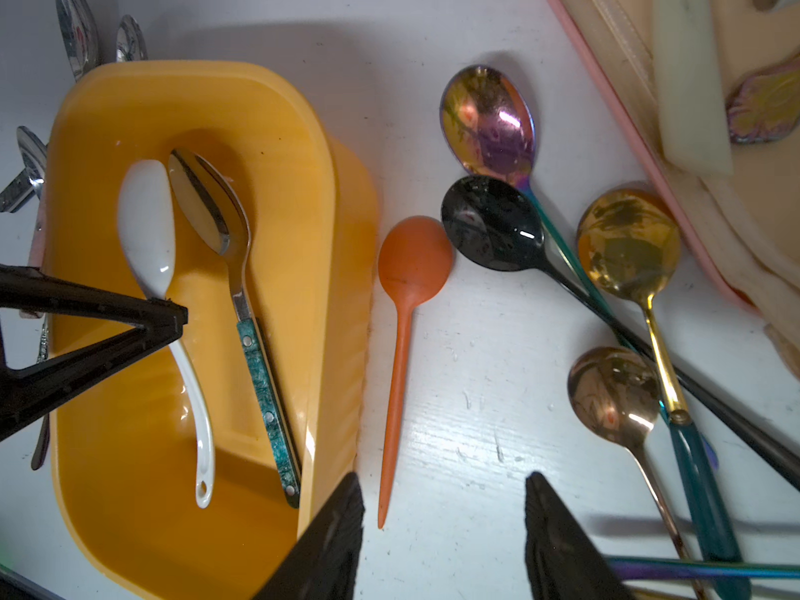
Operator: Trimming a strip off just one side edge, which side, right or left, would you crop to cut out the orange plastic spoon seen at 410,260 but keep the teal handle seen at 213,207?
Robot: right
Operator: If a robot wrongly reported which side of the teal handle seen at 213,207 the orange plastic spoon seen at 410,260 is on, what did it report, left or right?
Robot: left
